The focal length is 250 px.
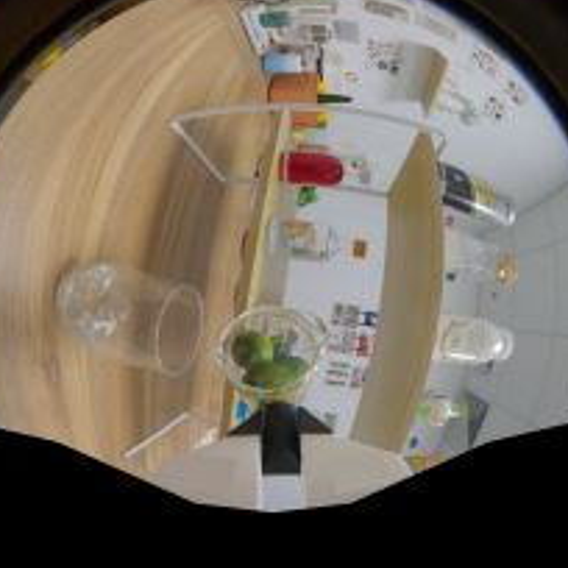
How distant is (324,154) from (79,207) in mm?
255

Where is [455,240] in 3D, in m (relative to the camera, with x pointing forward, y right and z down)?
(0.203, 0.178, -0.047)

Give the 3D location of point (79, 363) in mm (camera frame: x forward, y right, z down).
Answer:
(171, -208, 79)

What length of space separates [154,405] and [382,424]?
0.330 meters

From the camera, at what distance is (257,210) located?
0.212 meters

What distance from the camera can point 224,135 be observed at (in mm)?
408

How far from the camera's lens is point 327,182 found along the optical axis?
0.801 feet

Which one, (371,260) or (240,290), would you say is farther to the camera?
(371,260)

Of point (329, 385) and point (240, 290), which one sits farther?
point (329, 385)

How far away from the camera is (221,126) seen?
0.387 m

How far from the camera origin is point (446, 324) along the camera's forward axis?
19.6 cm

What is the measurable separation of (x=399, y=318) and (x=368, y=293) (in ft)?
5.886

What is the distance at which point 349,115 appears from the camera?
3.300ft

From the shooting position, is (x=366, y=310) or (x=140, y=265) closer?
(x=140, y=265)

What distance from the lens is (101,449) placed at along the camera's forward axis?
17.9 cm

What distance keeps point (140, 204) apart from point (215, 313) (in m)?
0.322

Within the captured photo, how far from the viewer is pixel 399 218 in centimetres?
31.2
